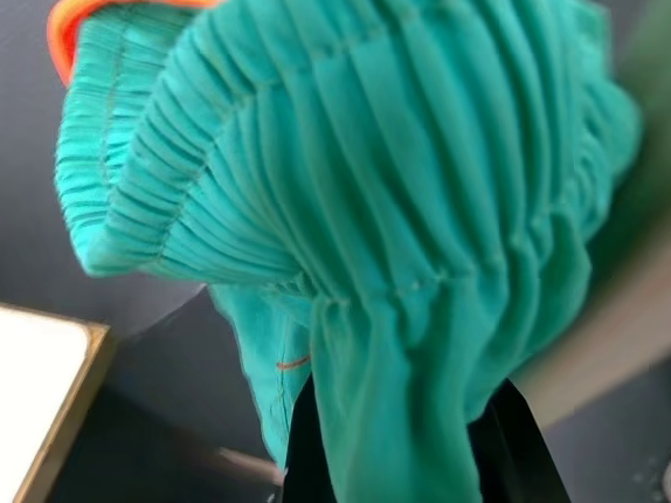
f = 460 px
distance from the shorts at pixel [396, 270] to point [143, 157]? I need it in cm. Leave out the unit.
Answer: 4.0
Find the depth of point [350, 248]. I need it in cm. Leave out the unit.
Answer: 6.1
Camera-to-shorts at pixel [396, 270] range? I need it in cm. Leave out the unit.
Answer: 6.0
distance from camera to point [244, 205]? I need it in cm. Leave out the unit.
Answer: 6.5
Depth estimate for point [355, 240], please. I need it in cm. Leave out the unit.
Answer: 6.0
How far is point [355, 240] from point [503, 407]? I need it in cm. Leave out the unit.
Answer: 3.4
